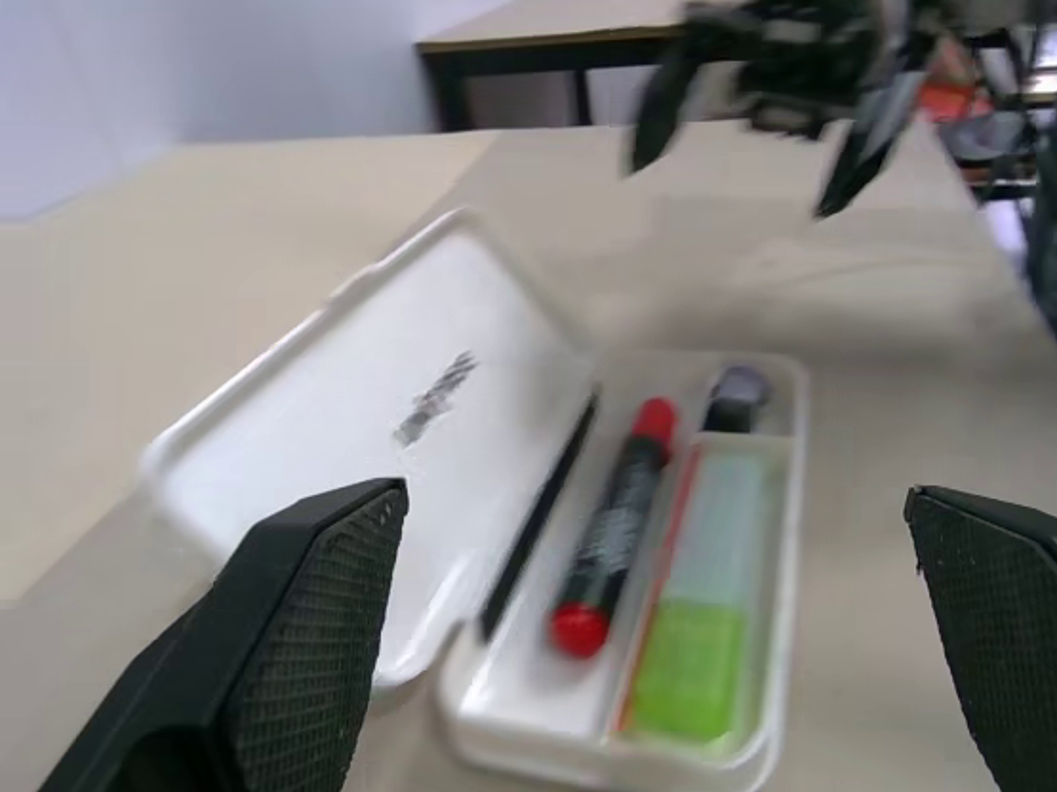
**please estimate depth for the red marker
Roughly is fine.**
Approx. 22 cm

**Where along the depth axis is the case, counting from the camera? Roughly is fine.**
Approx. 25 cm

